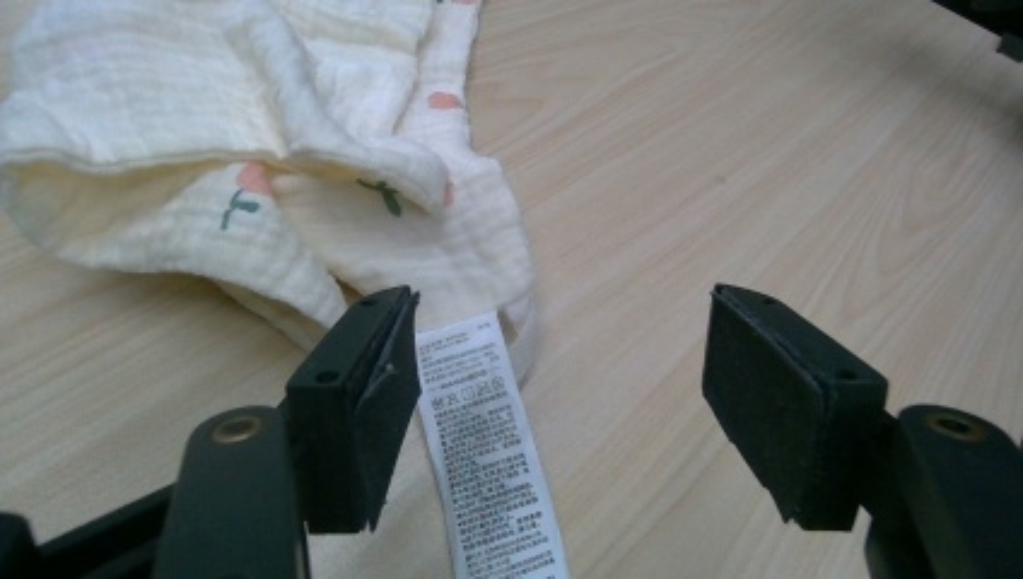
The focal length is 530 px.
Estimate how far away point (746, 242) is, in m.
0.23
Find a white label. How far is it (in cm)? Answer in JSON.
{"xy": [488, 440], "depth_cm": 15.5}
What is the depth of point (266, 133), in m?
0.15
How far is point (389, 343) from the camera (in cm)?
8.4
